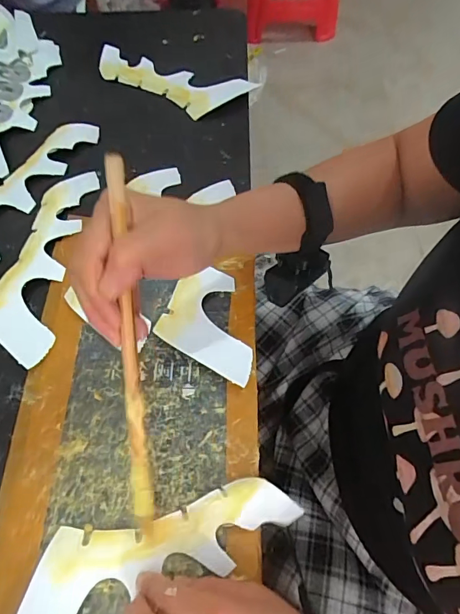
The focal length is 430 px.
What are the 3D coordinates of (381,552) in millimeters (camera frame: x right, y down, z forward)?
(138, 225, 399)

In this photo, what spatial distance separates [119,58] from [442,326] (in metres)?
0.56

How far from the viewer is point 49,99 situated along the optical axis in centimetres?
54.9

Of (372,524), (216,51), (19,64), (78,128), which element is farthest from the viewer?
(216,51)

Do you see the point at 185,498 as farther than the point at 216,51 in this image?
No

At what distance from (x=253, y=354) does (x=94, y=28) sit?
1.765 feet

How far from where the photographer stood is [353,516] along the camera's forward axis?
41.7 cm

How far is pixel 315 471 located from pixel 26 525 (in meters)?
0.28

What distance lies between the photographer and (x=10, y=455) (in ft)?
1.18

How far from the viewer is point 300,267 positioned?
1.197 ft

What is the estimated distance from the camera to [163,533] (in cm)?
32.5

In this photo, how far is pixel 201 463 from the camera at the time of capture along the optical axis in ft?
1.16

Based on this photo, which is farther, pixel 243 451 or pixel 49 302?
pixel 49 302

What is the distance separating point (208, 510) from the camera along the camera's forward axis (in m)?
0.33

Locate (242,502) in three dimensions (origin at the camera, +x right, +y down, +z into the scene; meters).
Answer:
(0.009, 0.148, 0.327)

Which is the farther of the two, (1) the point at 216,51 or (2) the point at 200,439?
(1) the point at 216,51

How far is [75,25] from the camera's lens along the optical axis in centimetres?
61.8

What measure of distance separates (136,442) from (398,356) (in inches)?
7.04

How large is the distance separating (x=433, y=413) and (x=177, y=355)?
223 millimetres

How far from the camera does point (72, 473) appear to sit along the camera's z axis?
34.9 cm

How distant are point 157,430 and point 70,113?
419 mm

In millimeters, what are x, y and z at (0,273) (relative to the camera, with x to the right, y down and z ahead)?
(-239, -35, 439)

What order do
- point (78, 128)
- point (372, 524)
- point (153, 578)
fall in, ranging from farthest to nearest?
point (78, 128) → point (372, 524) → point (153, 578)
